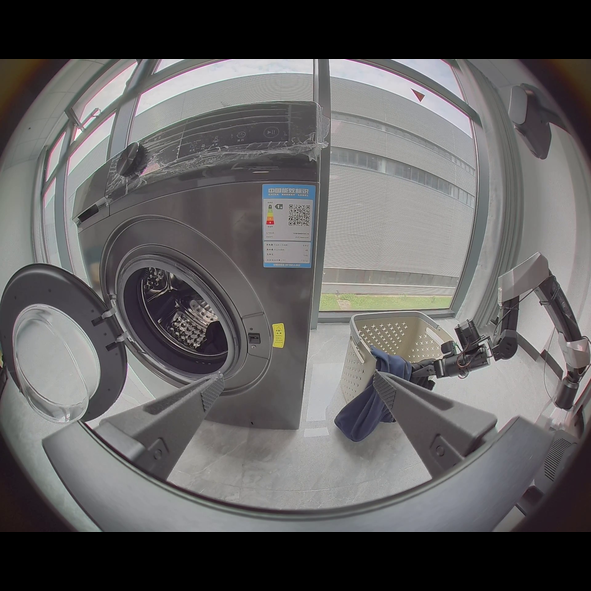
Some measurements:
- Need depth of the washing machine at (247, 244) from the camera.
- 205 mm
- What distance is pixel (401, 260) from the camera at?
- 1024 mm
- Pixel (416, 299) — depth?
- 1182 mm
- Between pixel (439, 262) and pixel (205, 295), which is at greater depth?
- pixel (439, 262)
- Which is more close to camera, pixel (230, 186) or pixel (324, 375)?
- pixel (230, 186)
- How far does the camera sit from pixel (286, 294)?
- 238 mm
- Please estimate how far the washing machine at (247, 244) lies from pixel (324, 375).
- 720 mm
